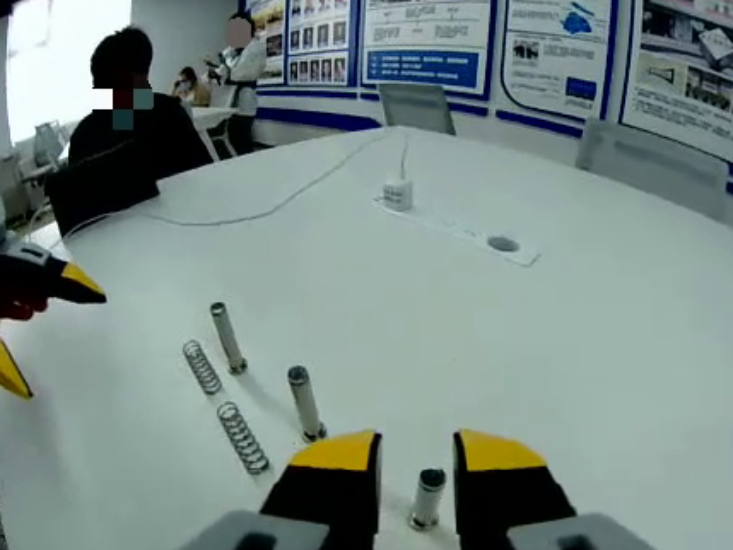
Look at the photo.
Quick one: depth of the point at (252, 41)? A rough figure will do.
86 in or so.
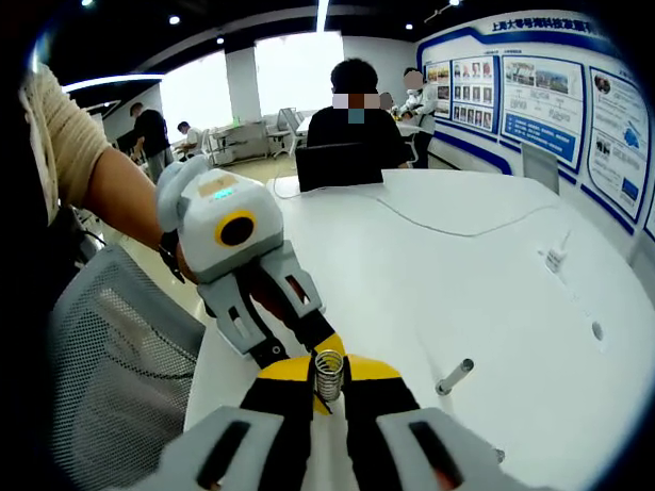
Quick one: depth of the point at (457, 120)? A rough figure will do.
105 in or so.
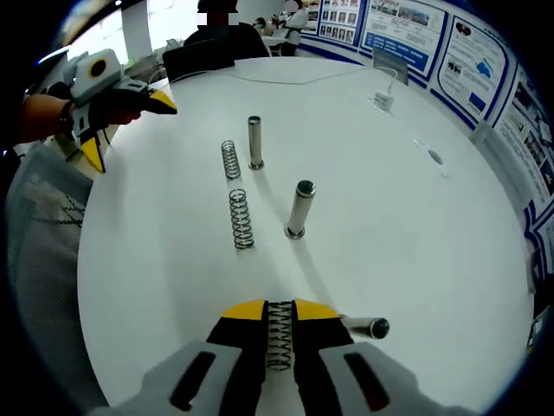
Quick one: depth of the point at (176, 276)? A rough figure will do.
5 in or so.
